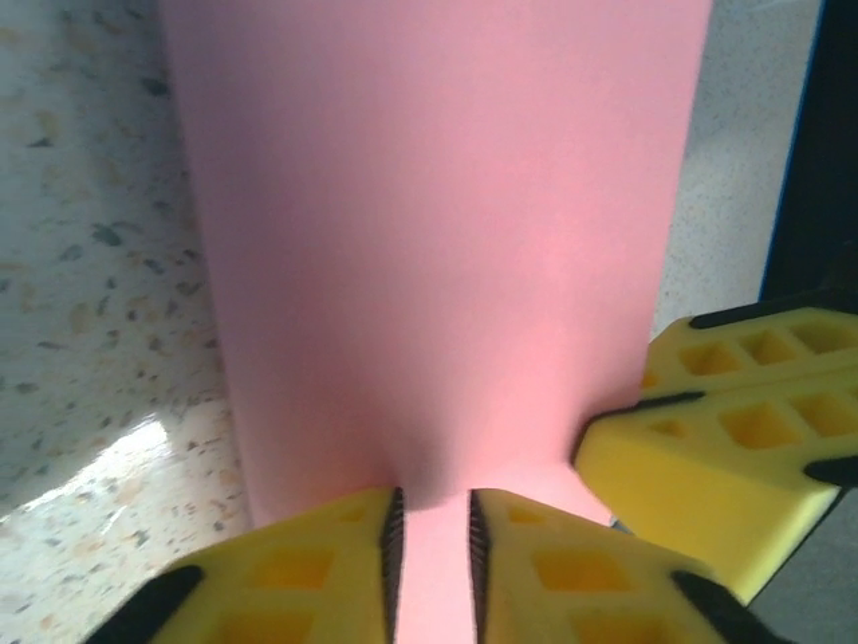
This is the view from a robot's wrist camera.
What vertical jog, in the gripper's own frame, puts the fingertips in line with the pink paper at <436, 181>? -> 57 millimetres up
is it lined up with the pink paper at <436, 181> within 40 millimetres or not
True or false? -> false
